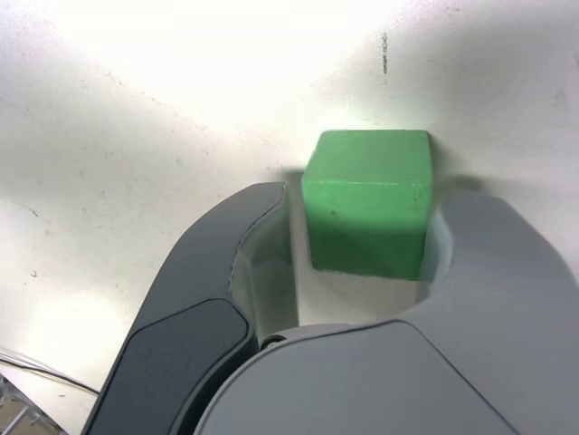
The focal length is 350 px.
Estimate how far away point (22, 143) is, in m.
0.19
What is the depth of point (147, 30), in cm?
13.6
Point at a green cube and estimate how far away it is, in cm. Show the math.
Position in the image: (366, 181)
Edge pixels: (304, 205), (429, 205)
Size in pixels = 429 - 304 = 125 px
True size: about 3.7 cm
Distance = focal length * true size / size in pixels = 350 * 3.7 / 125 = 10.4 cm
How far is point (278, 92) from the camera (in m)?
0.14
